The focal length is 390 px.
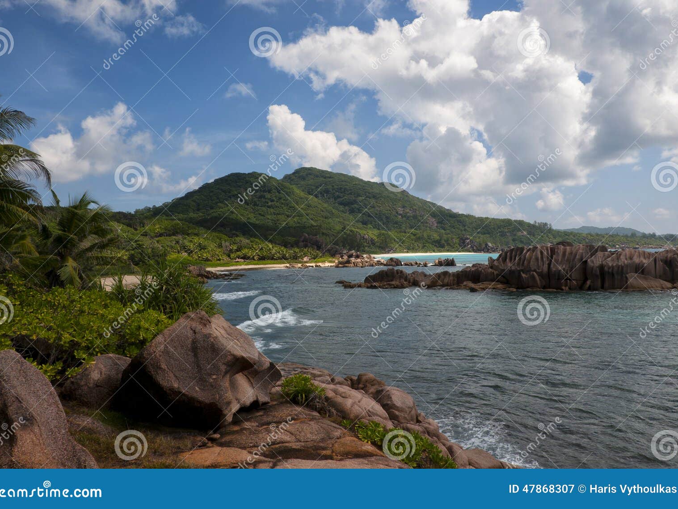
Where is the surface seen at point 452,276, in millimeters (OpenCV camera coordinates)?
(20117, 3924, 69849)

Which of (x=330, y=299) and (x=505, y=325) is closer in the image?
(x=505, y=325)

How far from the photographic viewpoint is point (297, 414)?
10.8 m

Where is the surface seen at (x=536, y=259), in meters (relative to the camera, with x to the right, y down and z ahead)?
(31.92, 0.77, 63.99)

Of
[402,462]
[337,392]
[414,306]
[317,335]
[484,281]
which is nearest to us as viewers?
[402,462]

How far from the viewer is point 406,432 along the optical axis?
1011cm

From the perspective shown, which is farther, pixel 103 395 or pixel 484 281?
pixel 484 281

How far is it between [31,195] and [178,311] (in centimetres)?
1110

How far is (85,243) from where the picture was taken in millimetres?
27823

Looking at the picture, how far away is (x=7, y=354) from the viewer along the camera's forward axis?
6470mm

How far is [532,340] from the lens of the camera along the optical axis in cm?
3074

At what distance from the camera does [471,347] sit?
28743 mm

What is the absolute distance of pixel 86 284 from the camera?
2721 centimetres

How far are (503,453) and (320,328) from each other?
22886mm

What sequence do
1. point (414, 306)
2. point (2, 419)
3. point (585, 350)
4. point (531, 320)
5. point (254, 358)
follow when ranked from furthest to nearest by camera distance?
point (414, 306), point (531, 320), point (585, 350), point (254, 358), point (2, 419)

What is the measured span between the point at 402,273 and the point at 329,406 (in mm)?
64807

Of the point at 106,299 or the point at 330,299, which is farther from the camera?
the point at 330,299

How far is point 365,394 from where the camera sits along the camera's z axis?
50.2 ft

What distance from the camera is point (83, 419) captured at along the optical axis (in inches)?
340

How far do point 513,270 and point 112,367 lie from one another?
64309 mm

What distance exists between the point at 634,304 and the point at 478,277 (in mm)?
24482

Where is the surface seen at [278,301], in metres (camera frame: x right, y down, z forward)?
(-8.12, 6.24, 52.28)

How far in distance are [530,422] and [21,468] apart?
16.7 m
